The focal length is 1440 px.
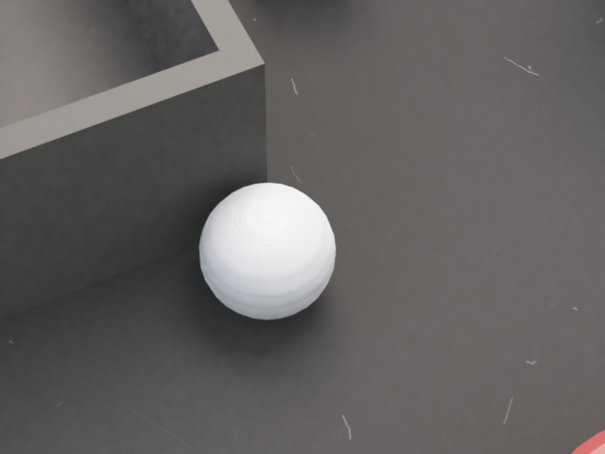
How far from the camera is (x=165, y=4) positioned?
436 millimetres

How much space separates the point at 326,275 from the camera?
415mm

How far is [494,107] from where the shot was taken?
0.477m

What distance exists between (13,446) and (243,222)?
91 mm

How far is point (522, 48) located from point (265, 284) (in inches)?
5.63

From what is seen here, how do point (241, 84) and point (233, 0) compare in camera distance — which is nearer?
point (241, 84)

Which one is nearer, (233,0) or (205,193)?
(205,193)

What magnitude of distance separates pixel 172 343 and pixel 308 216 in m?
0.058

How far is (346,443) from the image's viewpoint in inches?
16.20

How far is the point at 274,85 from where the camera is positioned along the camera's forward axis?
481mm

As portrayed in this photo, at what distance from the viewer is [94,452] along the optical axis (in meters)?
0.409

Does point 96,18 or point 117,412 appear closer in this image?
point 117,412

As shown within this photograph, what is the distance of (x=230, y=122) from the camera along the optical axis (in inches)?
15.93

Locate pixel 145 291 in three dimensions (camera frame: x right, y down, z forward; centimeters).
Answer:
(-4.8, 2.0, 43.8)

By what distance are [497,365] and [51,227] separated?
136 millimetres

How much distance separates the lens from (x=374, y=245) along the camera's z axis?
17.61 inches

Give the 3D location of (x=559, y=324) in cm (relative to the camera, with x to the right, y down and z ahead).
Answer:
(7.7, 2.9, 43.3)
